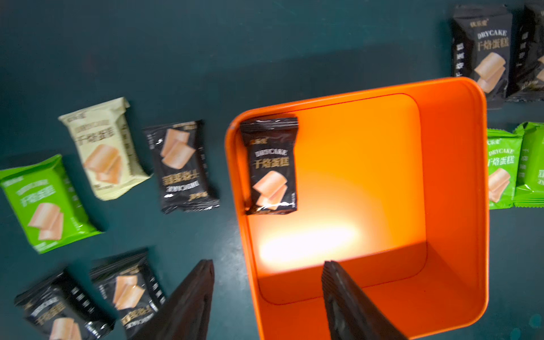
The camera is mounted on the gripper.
<question>If the frame stays fixed, which way must the picture move to put the black cookie packet near (63,313) in the centre, left or right? Answer in JSON.</question>
<answer>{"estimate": "right"}</answer>
<question>If a banner gradually covered the image from the top down, which of the green packet near (61,230) or the black cookie packet near (63,313) would be hidden first? Answer in JSON.</question>
<answer>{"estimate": "the green packet"}</answer>
<question>Moving the green packet near (61,230) which way, left or right, would make it less off-centre in the picture? Answer in JSON.</question>
<answer>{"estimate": "right"}</answer>
